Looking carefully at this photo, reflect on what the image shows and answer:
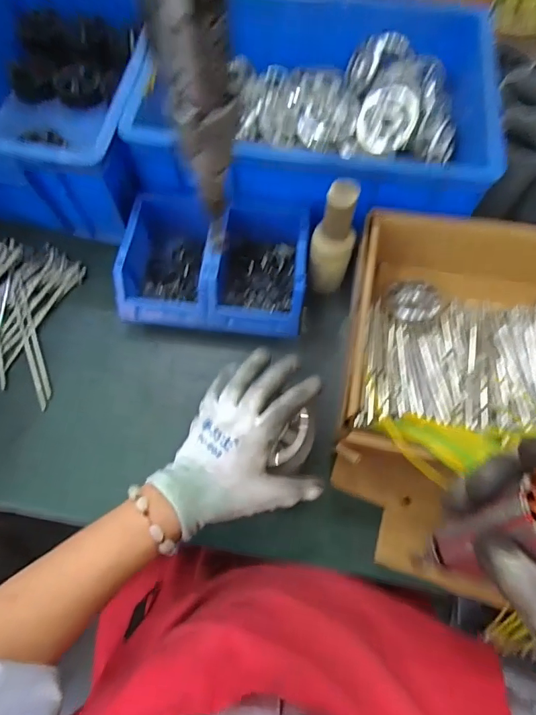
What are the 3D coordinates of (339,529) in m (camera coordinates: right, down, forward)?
(0.075, 0.180, 0.455)

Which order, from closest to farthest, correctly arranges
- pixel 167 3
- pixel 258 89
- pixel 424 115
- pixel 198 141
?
pixel 167 3 < pixel 198 141 < pixel 424 115 < pixel 258 89

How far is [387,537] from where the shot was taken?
1.444ft

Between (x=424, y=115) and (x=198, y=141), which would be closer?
(x=198, y=141)

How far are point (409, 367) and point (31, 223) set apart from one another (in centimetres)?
51.4

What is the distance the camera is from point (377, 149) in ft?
1.883

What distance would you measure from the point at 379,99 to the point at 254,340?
1.196ft

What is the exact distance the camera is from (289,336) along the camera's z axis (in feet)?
1.670

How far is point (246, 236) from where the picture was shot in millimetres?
562

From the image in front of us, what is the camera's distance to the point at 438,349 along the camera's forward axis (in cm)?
49.8

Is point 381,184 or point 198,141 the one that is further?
point 381,184

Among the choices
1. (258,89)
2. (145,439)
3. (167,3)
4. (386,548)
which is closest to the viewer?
(167,3)

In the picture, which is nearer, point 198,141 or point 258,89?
point 198,141

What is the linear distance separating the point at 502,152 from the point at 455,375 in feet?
0.784

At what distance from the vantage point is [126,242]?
1.648 feet

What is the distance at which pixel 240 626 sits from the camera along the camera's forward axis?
25.9cm

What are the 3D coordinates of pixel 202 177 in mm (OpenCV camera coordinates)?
(-42, -117, 283)

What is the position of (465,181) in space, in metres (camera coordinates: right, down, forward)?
(0.211, -0.187, 0.465)

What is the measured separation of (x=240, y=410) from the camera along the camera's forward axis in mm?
382

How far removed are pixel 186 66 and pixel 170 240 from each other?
1.213ft

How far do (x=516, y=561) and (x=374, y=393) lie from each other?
0.254 metres

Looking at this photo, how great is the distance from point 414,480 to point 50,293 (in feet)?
1.570

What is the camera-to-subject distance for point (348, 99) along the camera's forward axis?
585 millimetres
